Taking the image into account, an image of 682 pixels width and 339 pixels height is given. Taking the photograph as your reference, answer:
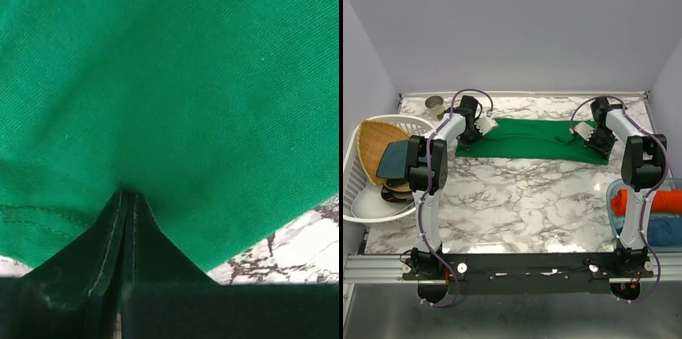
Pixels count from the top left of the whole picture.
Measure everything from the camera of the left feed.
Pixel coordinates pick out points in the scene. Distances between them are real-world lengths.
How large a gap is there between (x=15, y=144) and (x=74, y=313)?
0.09 m

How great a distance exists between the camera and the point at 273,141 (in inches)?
4.83

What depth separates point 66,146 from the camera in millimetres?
129

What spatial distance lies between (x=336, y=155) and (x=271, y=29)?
0.04 meters

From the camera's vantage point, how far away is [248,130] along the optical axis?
121 mm

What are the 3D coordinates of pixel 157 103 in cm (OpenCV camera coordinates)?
(-0.3, -1.8, 12.0)

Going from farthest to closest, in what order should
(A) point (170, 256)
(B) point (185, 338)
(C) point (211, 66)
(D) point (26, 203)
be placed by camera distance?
(D) point (26, 203)
(C) point (211, 66)
(A) point (170, 256)
(B) point (185, 338)

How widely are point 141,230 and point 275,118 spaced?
0.05m

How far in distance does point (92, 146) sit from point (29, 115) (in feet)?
0.07

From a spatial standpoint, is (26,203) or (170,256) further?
(26,203)

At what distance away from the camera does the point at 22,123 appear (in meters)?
0.12

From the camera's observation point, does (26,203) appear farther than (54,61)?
Yes

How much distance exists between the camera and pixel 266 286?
3.4cm

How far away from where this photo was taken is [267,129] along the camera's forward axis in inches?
4.76

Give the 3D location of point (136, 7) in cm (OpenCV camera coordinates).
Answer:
(-0.8, -3.9, 10.2)

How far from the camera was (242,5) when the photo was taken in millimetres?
102

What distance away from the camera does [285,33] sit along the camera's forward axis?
104 mm
